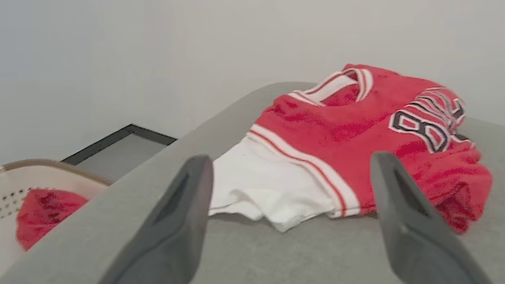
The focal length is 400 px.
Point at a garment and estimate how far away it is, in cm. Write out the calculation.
Position in the image: (294, 173)
Edge pixels: (233, 147), (475, 148)
Size in the image = √((475 - 233)² + (148 - 147)²) = 242 px
True size ≈ 22.6 cm
Distance from the camera = focal length × true size / size in the image = 400 × 22.6 / 242 = 37.4 cm
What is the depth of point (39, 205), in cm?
62.3
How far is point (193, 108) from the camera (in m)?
0.98
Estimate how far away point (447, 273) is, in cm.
6.9
